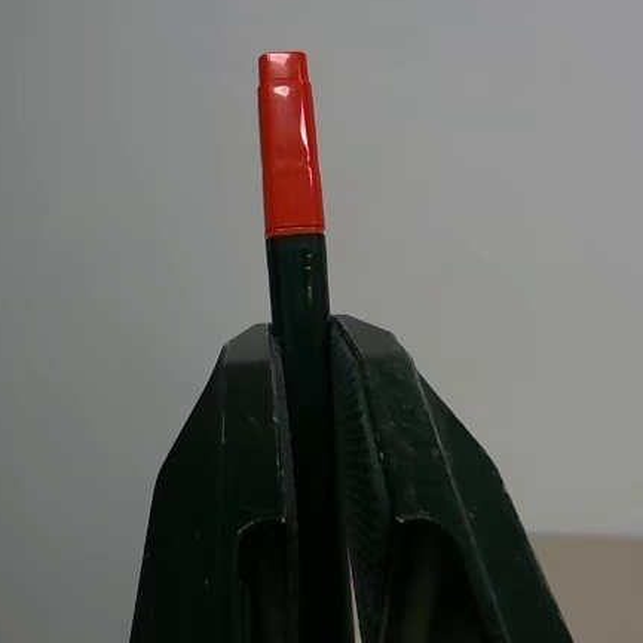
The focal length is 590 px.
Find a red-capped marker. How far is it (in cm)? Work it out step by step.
Pixel: (291, 153)
Edge pixels: (261, 145), (317, 141)
Span in pixels = sqrt((317 - 261)^2 + (145 - 141)^2) = 56 px
True span ≈ 1.0 cm
Distance = focal length * true span / span in pixels = 590 * 1.0 / 56 = 10.5 cm
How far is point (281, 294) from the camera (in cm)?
9.7
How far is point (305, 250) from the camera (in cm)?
9.9
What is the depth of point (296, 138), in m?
0.104
